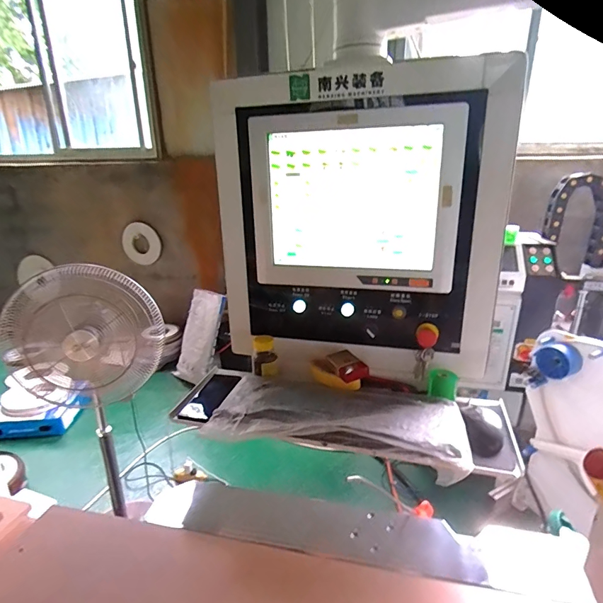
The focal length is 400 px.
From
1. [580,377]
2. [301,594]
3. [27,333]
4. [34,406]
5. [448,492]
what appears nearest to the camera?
[301,594]

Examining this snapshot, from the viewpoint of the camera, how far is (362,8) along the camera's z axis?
0.80m

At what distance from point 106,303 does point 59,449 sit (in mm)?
1236

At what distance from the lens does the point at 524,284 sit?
1783 mm

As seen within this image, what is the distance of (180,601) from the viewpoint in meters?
0.58

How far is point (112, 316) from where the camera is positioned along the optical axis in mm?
1334

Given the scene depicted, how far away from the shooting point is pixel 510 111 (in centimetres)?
68.7

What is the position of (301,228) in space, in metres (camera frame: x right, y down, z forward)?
(-0.001, -0.156, 0.850)

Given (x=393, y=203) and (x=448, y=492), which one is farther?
(x=448, y=492)

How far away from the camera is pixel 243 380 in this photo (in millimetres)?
851

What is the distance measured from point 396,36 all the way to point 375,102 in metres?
0.17

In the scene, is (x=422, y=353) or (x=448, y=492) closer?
(x=422, y=353)

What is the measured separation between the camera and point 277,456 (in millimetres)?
2101

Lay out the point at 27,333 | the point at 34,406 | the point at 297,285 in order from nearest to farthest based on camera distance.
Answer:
the point at 297,285, the point at 27,333, the point at 34,406

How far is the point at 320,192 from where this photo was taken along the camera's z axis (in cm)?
82.3

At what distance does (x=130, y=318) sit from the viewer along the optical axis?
54.04 inches

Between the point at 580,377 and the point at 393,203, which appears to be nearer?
the point at 393,203

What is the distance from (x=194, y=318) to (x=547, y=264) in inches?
80.62

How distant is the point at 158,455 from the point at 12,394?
85.4 cm

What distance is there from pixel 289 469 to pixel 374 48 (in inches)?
76.19

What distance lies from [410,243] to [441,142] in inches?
7.64

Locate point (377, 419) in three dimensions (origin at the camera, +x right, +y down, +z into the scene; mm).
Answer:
(131, 204, 683)

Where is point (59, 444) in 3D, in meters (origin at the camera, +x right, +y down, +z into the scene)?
(-1.272, 0.748, 2.073)
